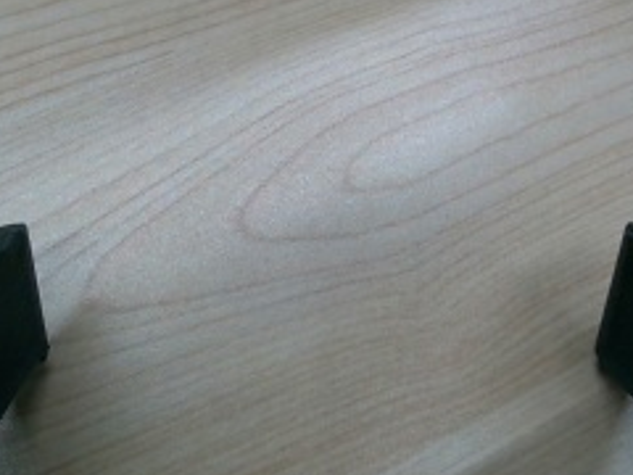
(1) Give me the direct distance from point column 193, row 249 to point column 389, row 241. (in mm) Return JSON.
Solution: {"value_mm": 36}
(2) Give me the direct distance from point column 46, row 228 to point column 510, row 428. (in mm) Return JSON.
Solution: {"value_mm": 90}
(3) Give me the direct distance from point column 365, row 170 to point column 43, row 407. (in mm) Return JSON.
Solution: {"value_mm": 73}
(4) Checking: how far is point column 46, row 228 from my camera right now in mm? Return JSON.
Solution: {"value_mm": 106}
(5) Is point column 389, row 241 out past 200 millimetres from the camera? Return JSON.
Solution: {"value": false}
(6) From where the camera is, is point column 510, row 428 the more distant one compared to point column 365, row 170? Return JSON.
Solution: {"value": false}
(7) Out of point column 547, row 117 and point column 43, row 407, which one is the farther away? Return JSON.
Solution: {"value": "point column 547, row 117"}
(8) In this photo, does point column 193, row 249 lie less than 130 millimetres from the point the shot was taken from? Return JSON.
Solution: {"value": true}
